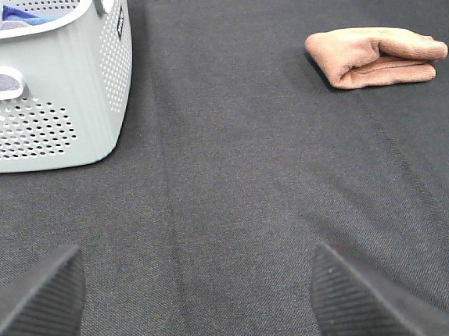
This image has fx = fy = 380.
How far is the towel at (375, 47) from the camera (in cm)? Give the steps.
True span ≈ 7.9 cm
Edge pixels: (374, 27), (379, 85)
Span in the image = √((379 − 374)² + (85 − 27)²) = 58 px
Depth = focal length × true span / span in the image = 380 × 7.9 / 58 = 51.8 cm
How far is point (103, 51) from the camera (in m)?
0.415
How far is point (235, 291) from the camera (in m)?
0.365
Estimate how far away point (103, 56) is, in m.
0.417
